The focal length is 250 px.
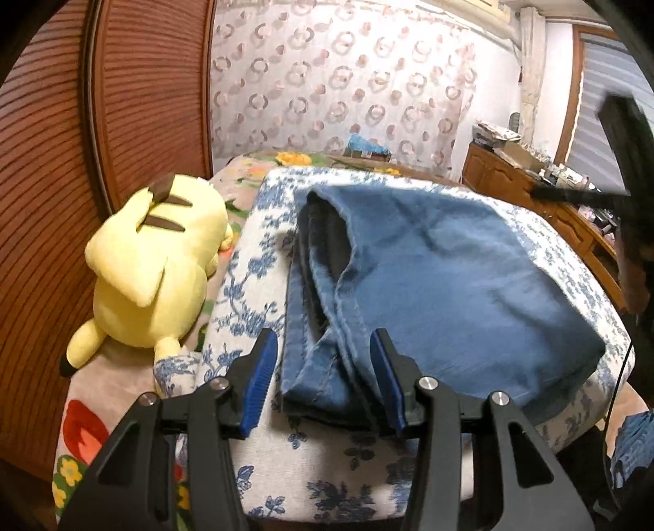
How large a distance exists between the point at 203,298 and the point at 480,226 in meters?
0.492

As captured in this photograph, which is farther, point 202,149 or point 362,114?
point 362,114

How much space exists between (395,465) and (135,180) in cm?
81.9

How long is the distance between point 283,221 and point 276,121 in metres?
1.892

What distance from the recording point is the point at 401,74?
1483mm

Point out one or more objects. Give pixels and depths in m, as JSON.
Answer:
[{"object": "yellow plush toy", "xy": [151, 266], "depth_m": 0.319}, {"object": "blue pants", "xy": [441, 286], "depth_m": 0.186}]

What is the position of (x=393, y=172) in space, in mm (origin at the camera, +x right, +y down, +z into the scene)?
(389, -565, 1315)

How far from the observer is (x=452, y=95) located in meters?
1.526

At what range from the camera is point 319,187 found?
8.56 inches

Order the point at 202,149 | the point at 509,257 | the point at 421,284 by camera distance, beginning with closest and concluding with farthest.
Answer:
the point at 421,284, the point at 509,257, the point at 202,149

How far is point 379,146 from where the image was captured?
1.865 metres

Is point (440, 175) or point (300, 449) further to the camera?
point (440, 175)

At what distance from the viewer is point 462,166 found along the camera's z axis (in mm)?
2024

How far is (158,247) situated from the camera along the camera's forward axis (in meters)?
0.359

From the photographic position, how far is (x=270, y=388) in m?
0.143

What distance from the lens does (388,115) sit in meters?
1.736

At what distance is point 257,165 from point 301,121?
3.150 feet

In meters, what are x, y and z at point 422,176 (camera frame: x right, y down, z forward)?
(0.593, -0.579, 1.372)
